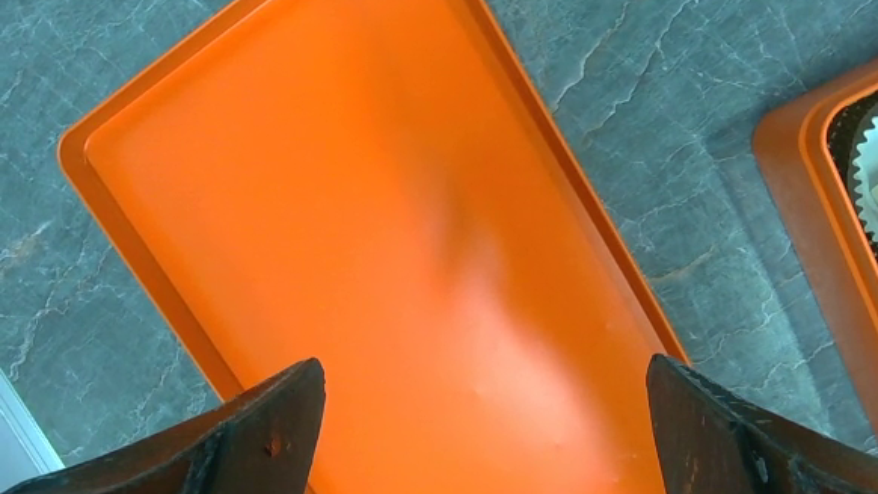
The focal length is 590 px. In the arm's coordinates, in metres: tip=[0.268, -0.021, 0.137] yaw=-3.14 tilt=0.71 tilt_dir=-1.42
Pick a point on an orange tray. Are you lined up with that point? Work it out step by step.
Orange tray: pixel (340, 180)
Going straight down, the gripper lands at: (521, 288)
Gap right in the image ~ -0.083 m
Gap up in the image ~ 0.048 m
Image right, in the arm's axes = (cos(yaw), sin(yaw)) = (cos(-3.14), sin(-3.14)) = (-1.000, -0.002)
Image up, in the arm's axes = (-sin(yaw), cos(yaw)) = (0.002, -1.000)
Move = gap right * image right + gap up * image up = -0.083 * (-1.000, -0.002) + 0.048 * (0.002, -1.000) = (0.083, -0.048) m
Goal = tip + move = (0.268, -0.021) + (0.083, -0.048) = (0.351, -0.069) m
Length of the move = sqrt(0.083**2 + (-0.048)**2) = 0.096 m
Lined up (within 0.02 m)? 0.096 >= 0.02, so no
